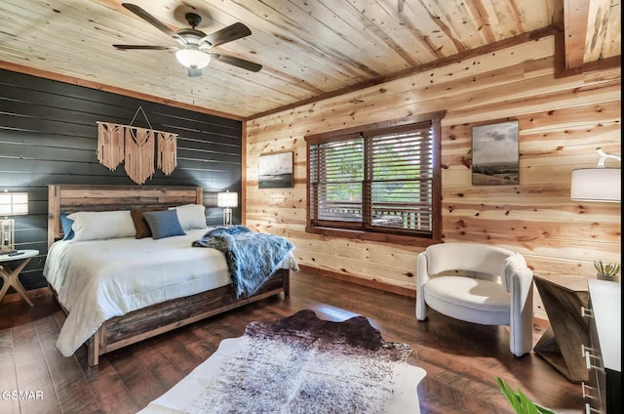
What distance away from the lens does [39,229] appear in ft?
11.6

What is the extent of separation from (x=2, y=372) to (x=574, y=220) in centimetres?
449

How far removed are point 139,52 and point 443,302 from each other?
377cm

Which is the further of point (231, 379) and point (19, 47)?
point (19, 47)

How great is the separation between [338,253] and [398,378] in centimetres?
235

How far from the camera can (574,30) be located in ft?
6.84

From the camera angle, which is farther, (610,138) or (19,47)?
(19,47)

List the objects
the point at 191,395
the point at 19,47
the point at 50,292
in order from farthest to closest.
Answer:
the point at 50,292, the point at 19,47, the point at 191,395

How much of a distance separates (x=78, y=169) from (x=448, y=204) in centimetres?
454

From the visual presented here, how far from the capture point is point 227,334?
2.60 m

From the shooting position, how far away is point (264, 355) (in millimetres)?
2225

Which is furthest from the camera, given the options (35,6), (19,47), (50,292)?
(50,292)

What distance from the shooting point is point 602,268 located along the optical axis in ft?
6.58

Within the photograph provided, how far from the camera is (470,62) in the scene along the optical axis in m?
3.07

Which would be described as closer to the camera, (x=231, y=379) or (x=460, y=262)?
(x=231, y=379)

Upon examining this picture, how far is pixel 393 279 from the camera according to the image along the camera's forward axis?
3682 mm

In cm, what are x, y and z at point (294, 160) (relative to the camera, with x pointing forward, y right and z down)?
(481, -28, -75)

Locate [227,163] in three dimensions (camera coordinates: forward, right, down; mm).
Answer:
(5402, -1532, -788)

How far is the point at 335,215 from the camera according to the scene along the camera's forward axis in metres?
4.38

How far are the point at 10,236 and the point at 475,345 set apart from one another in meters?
4.86

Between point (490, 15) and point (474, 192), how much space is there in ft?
5.16

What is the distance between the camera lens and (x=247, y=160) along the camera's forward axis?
18.4 feet

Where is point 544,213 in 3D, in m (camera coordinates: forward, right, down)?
(2.66, 2.08, 0.06)
